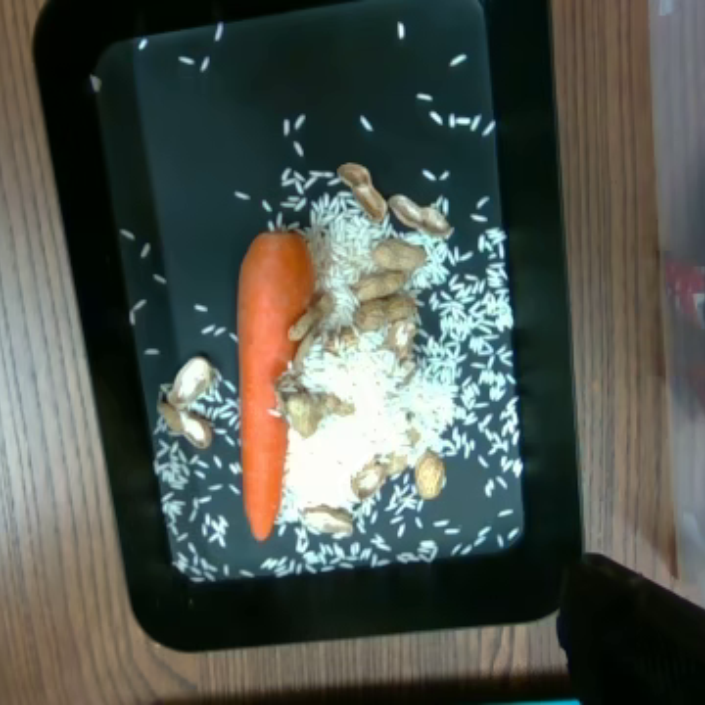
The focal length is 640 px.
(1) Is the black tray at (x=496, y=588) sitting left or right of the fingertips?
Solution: Right.
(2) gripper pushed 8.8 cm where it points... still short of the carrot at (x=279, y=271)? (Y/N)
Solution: Y.
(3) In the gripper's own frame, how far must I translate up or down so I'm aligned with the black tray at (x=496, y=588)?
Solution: 0.155 m down.
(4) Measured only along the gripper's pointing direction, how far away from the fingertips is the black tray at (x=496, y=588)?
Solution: ~0.147 m.
